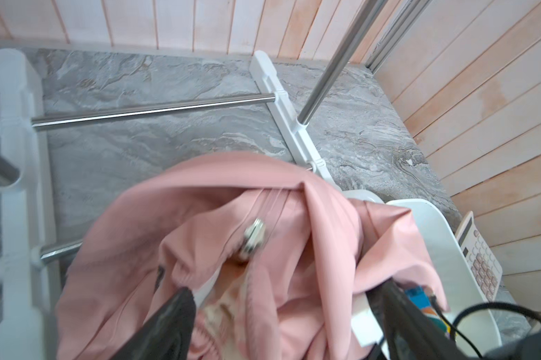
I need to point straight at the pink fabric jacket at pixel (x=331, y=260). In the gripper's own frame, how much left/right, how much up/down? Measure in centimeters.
right by 2.7, down by 2.6
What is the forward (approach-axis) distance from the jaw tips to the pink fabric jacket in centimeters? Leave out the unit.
3.9
